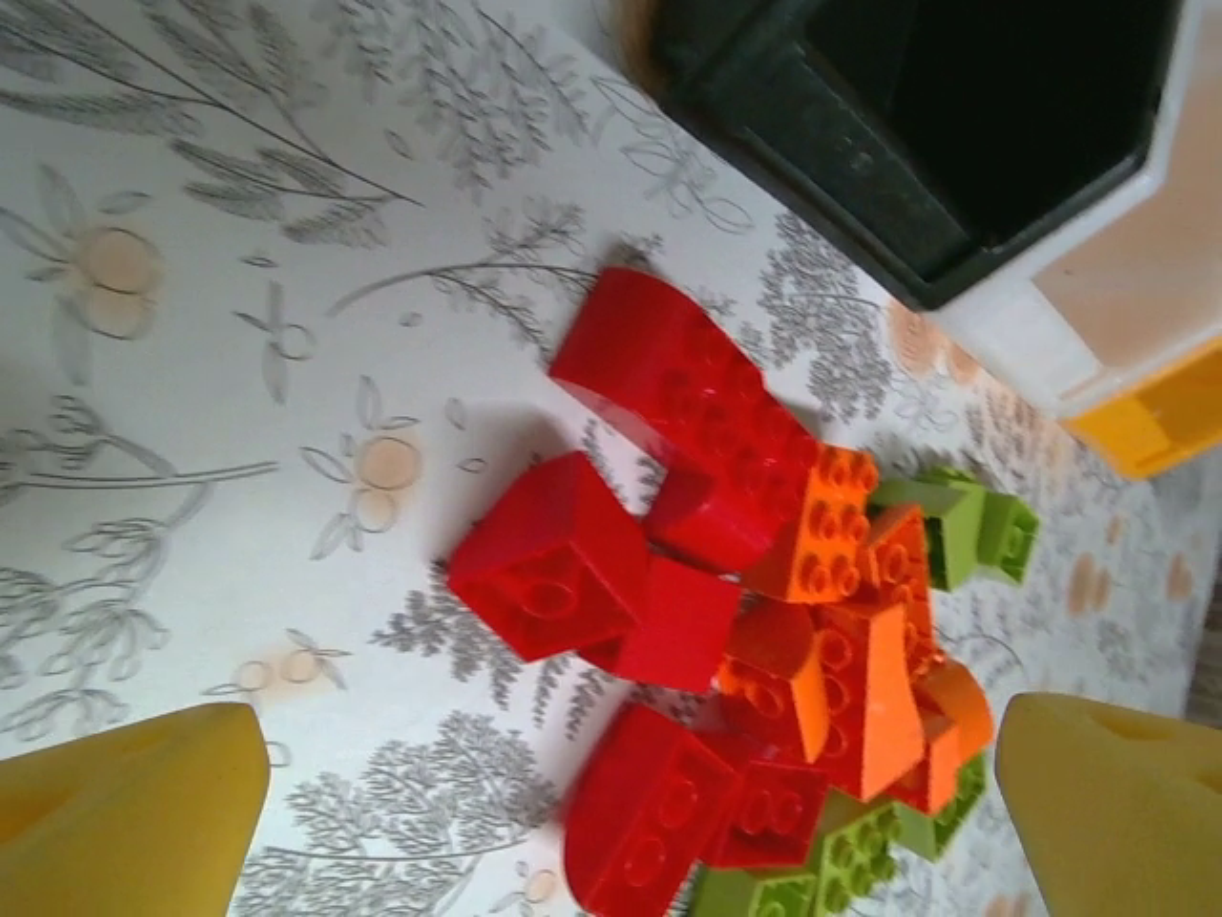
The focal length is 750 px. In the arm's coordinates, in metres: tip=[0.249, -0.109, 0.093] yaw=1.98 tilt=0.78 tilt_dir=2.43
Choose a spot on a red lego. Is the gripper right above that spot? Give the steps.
Red lego: pixel (554, 564)
Where the gripper would land: (369, 589)
Error right in the picture: about 0.033 m
Error up in the picture: about 0.002 m
Picture right, in the arm's axes = (cos(yaw), sin(yaw)) = (cos(1.98), sin(1.98)) = (-0.398, 0.917)
Picture up, in the arm's axes = (-sin(yaw), cos(yaw)) = (-0.917, -0.398)
Move = error right * picture right + error up * picture up = 0.033 * (-0.398, 0.917) + 0.002 * (-0.917, -0.398) = (-0.015, 0.029) m
New position = tip + move = (0.249, -0.109) + (-0.015, 0.029) = (0.234, -0.080) m
Distance to move = sqrt((-0.015)^2 + 0.029^2) = 0.033 m
Lined up (within 0.02 m)? 0.033 >= 0.02, so no
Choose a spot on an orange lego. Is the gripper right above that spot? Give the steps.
Orange lego: pixel (808, 564)
Where the gripper would land: (369, 589)
Error right in the picture: about 0.122 m
Error up in the picture: about -0.015 m, ignoring height (the point only appears above the landing spot because of the viewpoint)
Picture right, in the arm's axes = (cos(yaw), sin(yaw)) = (cos(1.98), sin(1.98)) = (-0.398, 0.917)
Picture up, in the arm's axes = (-sin(yaw), cos(yaw)) = (-0.917, -0.398)
Move = error right * picture right + error up * picture up = 0.122 * (-0.398, 0.917) + (-0.015) * (-0.917, -0.398) = (-0.035, 0.118) m
New position = tip + move = (0.249, -0.109) + (-0.035, 0.118) = (0.214, 0.009) m
Distance to move = sqrt((-0.035)^2 + 0.118^2) = 0.123 m
Lined up (within 0.02 m)? 0.123 >= 0.02, so no
